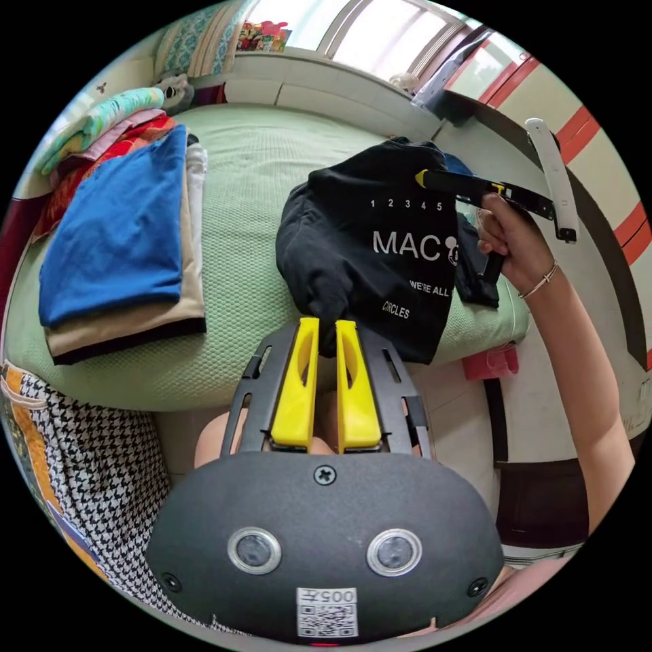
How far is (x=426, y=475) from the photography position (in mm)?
45

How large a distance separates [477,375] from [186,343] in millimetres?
1477

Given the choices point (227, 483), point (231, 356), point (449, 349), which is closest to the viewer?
point (227, 483)

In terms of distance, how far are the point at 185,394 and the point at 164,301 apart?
0.140 m

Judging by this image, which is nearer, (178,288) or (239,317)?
(178,288)

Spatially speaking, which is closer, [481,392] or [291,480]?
[291,480]

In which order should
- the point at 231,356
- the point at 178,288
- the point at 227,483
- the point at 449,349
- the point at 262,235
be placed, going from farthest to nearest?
the point at 449,349 → the point at 262,235 → the point at 231,356 → the point at 178,288 → the point at 227,483

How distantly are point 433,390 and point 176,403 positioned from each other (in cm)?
116.3

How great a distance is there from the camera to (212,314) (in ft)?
0.836

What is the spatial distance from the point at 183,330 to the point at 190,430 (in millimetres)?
592

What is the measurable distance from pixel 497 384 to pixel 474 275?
4.034 ft

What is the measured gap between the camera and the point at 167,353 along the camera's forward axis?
0.214 m

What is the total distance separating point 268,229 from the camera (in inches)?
12.67

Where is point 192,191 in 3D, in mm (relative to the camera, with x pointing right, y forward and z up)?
(-217, 205, 219)

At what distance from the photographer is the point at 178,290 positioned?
7.77 inches

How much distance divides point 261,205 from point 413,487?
451 mm

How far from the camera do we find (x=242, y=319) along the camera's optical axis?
27.1cm

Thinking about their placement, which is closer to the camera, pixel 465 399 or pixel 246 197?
pixel 246 197

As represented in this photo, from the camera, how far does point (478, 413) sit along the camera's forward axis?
1.086m

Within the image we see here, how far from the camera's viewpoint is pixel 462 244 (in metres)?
0.455

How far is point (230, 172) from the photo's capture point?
332 millimetres

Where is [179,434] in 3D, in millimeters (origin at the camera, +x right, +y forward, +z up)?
(-565, 516, -390)

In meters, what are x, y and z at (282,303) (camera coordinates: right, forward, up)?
(-0.077, 0.298, 0.044)
